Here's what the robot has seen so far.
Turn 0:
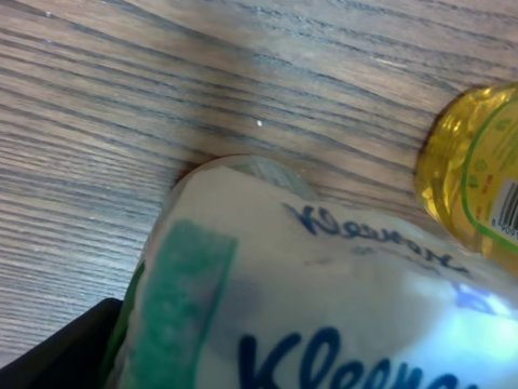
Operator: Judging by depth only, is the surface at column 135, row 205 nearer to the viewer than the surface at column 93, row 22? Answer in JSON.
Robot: {"result": false}
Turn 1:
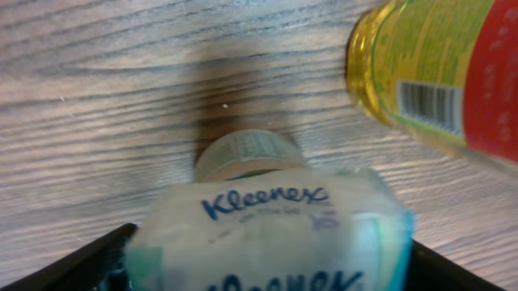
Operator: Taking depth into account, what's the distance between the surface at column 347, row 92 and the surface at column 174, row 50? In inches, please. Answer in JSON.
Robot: {"result_in": 3.8}
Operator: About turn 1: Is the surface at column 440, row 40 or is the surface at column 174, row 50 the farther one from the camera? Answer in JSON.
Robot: {"result": "surface at column 174, row 50"}
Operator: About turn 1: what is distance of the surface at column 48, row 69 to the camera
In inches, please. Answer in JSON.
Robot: {"result_in": 5.0}
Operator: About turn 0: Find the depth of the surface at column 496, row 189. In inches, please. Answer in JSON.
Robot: {"result_in": 4.2}
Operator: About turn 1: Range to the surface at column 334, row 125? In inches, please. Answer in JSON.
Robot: {"result_in": 6.1}
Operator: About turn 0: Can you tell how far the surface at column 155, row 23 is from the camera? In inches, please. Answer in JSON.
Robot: {"result_in": 4.8}
